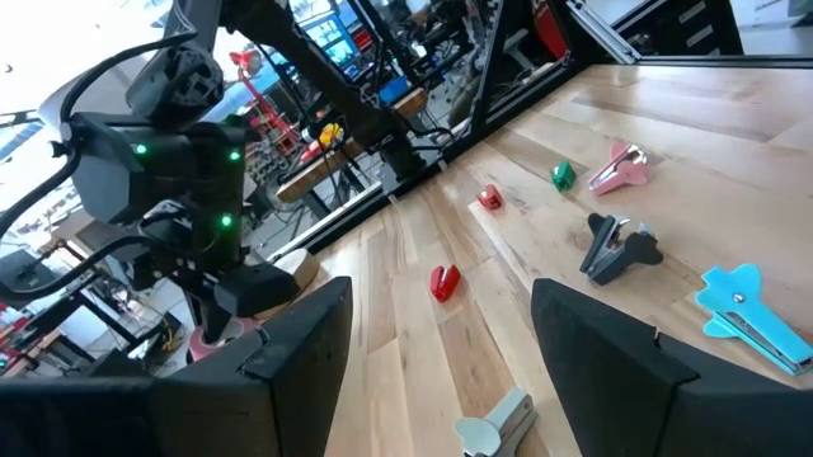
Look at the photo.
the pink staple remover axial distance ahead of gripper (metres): 0.28
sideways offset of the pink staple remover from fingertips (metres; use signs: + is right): +0.19
